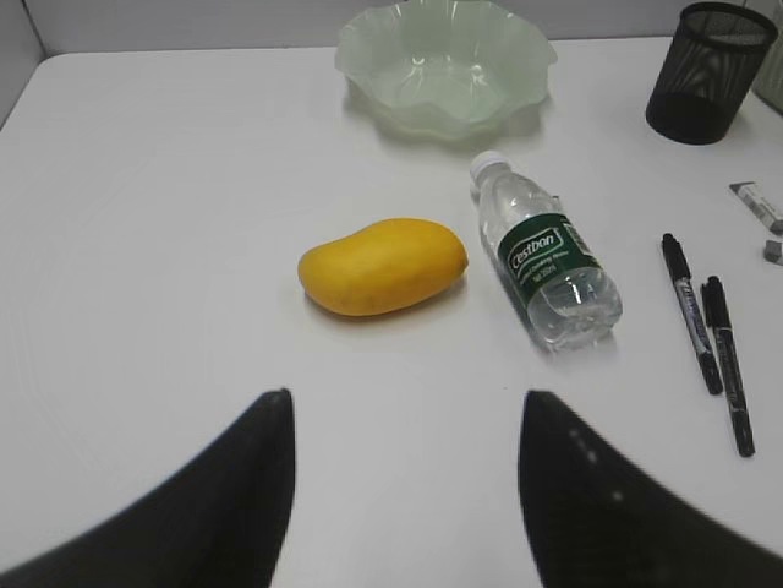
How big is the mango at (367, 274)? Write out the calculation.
True size: about 11.3 cm
Endpoints: (309, 298), (458, 238)
Size in the image = sqrt((458 - 309)^2 + (298 - 238)^2) = 161 px
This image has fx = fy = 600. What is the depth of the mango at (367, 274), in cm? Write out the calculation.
Depth = focal length * true size / size in the image = 600 * 11.3 / 161 = 42.1 cm
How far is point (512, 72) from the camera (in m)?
0.618
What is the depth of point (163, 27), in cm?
64.5
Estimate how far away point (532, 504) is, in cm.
10.9
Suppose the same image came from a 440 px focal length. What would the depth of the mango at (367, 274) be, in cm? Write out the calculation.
Depth = focal length * true size / size in the image = 440 * 11.3 / 161 = 30.9 cm
